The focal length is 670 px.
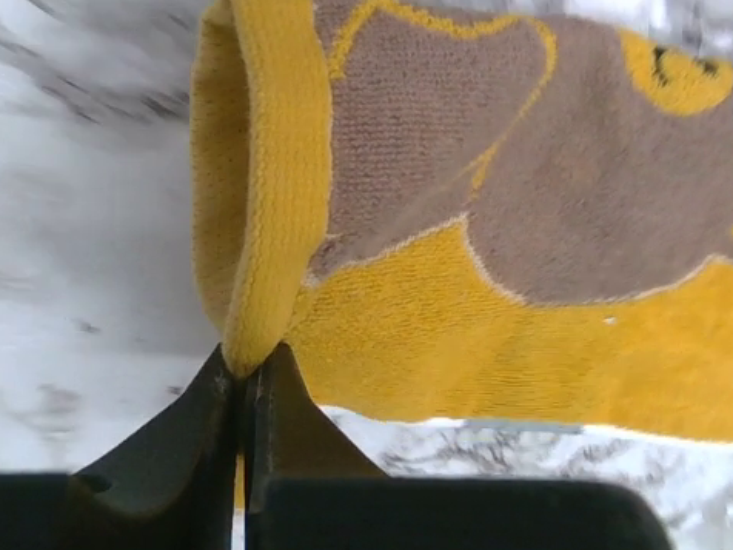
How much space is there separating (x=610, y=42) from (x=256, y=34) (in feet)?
0.353

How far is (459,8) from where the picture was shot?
0.559 feet

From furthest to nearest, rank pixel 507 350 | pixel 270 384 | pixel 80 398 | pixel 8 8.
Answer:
pixel 507 350 → pixel 80 398 → pixel 8 8 → pixel 270 384

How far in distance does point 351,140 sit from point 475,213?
0.154ft

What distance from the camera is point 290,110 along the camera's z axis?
0.127 metres

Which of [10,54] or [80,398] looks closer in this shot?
[10,54]

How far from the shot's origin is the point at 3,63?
0.151m

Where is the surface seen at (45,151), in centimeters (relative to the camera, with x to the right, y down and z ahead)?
(-8.2, -3.1, 16.1)

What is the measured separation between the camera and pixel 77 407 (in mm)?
189

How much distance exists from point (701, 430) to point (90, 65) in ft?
0.810

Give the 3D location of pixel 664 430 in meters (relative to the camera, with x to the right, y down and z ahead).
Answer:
(0.108, 0.057, 0.260)

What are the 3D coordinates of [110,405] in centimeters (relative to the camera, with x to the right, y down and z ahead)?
(-7.7, 3.9, 19.2)

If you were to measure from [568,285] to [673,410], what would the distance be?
0.257 feet

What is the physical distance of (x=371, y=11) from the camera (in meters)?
0.156

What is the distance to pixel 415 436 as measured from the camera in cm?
23.1

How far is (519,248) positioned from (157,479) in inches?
5.92

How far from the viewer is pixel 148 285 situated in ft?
0.599

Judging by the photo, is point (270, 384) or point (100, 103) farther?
point (100, 103)

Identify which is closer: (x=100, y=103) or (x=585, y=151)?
(x=100, y=103)

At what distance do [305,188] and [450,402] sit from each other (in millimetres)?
114

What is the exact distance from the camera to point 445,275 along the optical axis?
0.636 ft

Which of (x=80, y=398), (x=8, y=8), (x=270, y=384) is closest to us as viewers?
(x=270, y=384)

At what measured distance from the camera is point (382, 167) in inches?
6.65
